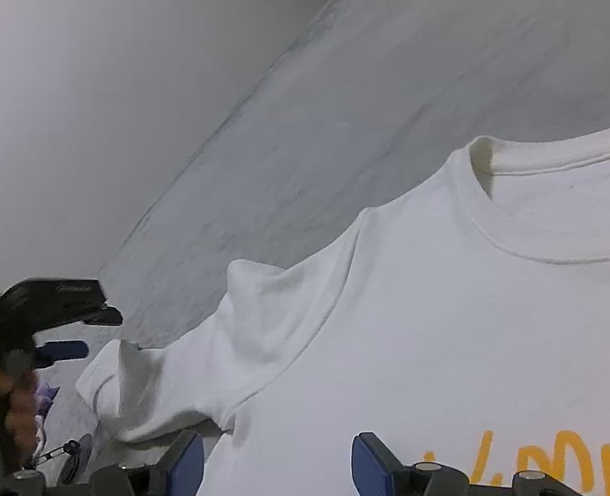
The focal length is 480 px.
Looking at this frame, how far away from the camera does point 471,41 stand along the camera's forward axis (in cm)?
34.1

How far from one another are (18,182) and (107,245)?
44.8cm

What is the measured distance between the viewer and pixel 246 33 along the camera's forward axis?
2152 millimetres

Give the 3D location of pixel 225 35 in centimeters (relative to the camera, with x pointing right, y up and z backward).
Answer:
(-35.3, 101.9, -209.1)

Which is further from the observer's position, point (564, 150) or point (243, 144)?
point (243, 144)

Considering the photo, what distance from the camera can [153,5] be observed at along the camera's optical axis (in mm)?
1929

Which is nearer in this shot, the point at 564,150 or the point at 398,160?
the point at 564,150

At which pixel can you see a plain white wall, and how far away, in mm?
[28,98], 1632 mm

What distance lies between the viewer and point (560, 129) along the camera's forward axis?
18.6cm

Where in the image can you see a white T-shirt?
[529,304]

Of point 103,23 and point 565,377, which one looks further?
point 103,23

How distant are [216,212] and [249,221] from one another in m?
0.146

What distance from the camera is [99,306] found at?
0.367 metres

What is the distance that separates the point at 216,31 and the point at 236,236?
1968 mm

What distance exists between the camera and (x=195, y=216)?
64.1 centimetres

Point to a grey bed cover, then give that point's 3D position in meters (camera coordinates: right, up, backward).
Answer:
(496,34), at (0.144, 0.166, -0.316)

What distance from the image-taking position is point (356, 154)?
34.5 cm

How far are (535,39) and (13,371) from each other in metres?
0.422

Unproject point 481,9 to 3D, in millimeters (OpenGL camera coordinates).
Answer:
(163, 227, -386)

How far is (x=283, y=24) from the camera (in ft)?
7.417
